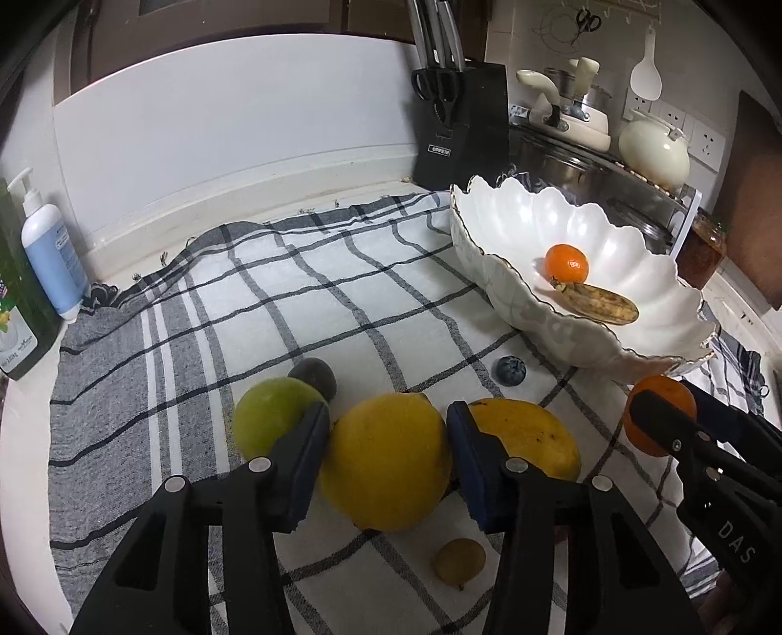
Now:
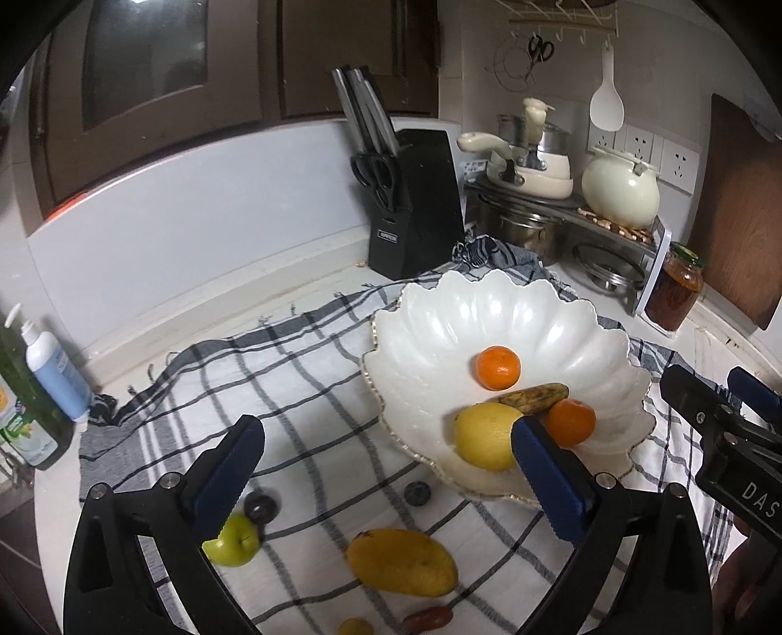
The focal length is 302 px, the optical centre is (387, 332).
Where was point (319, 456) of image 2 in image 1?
[386, 328]
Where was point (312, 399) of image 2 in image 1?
[370, 274]
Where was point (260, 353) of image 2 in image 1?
[303, 236]
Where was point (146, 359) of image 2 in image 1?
[160, 248]
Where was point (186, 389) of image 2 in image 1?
[209, 268]
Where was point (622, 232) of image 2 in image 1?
[657, 187]
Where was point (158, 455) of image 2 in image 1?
[162, 337]
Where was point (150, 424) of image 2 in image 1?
[158, 305]
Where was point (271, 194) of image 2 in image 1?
[327, 92]
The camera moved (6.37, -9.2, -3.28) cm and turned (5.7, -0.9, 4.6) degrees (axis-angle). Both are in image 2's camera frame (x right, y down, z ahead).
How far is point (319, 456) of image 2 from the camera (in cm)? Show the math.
Match in image 1: (386, 328)
Lens distortion: too large to triangulate
Depth ≈ 24.7 cm
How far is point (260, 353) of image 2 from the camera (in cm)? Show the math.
Match in image 1: (303, 236)
Lens distortion: too large to triangulate
Depth ≈ 34.5 cm
